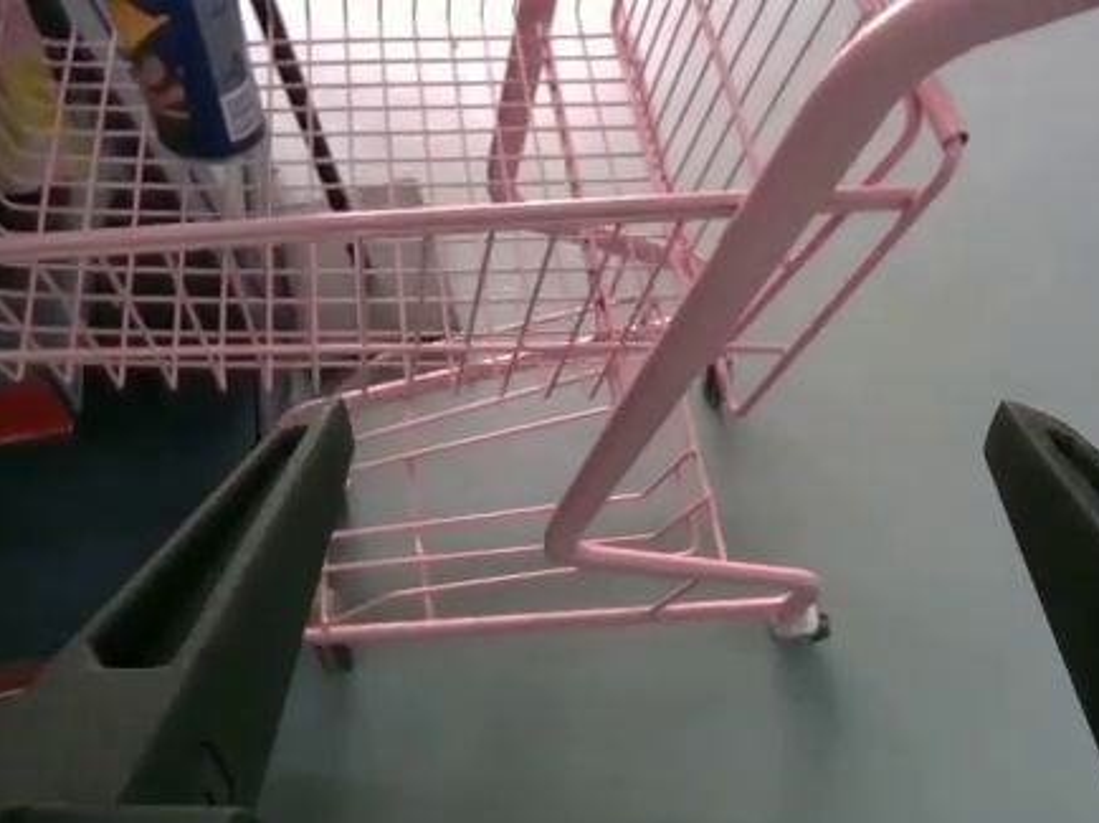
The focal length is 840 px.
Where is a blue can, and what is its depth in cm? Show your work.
Location: (186, 74)
Endpoints: (140, 86), (249, 61)
Span in pixels = sqrt((249 - 140)**2 + (86 - 61)**2) = 112 px
True span ~ 6.1 cm
Depth = focal length * true span / span in pixels = 840 * 6.1 / 112 = 45.8 cm
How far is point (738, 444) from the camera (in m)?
1.107
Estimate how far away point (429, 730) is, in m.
0.941
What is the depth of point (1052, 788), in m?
0.950
